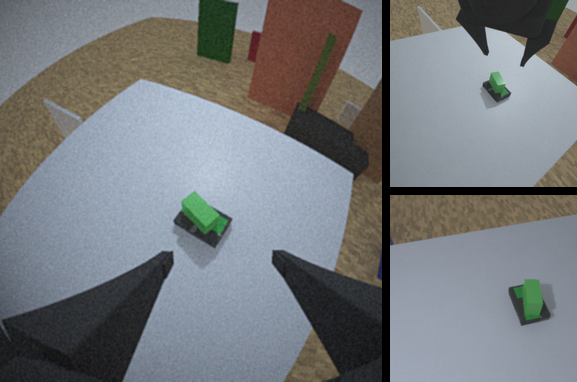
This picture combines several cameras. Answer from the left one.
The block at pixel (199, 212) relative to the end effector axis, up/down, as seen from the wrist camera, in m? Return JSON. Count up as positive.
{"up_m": 0.007}
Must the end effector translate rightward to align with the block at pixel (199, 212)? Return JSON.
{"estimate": false}
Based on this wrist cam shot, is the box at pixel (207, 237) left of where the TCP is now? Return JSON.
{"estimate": true}
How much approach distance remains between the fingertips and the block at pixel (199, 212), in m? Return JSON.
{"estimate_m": 0.199}
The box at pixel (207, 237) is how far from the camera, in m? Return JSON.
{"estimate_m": 0.366}
